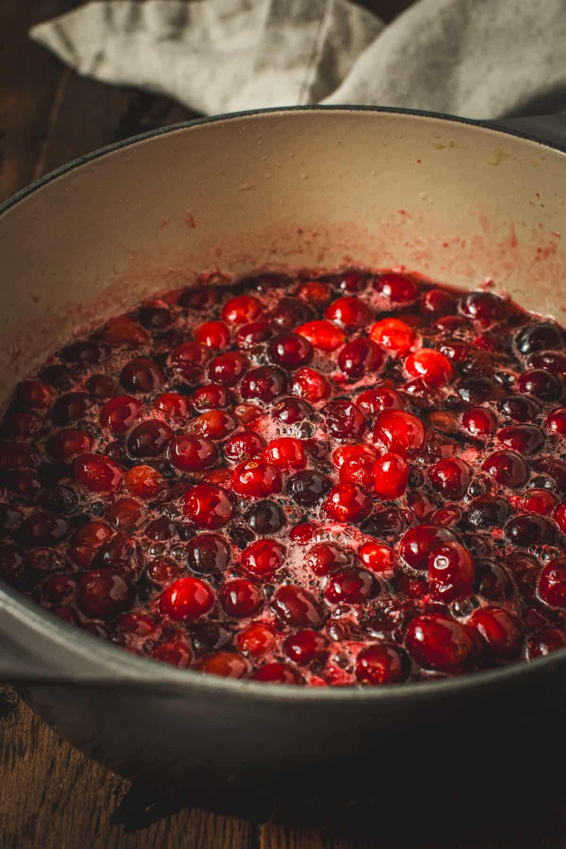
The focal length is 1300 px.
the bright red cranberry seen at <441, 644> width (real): 0.013 m
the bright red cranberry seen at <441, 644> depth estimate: 0.324 m
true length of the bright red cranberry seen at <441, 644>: 0.019 m
